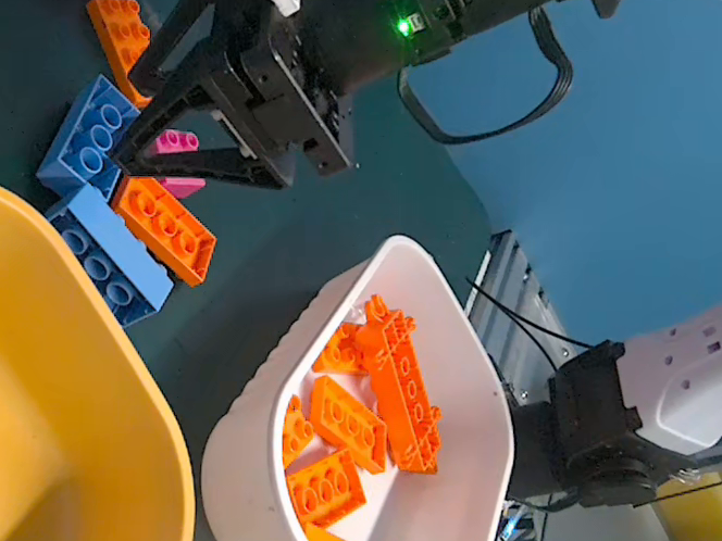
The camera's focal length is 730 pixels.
Q: Seen from the camera, which is farther off, the point at (551, 271) or the point at (272, 456)?
A: the point at (551, 271)
Q: Please report the distance between the lens and the point at (8, 306). (in m)
A: 0.266m
Q: Pick the nearer of the point at (706, 504) and the point at (41, 406).
A: the point at (41, 406)
Q: dist the point at (3, 52) to the point at (23, 461)? (in m)
A: 0.183m
Q: Camera-to-point at (23, 461) range? (in m)
A: 0.284m
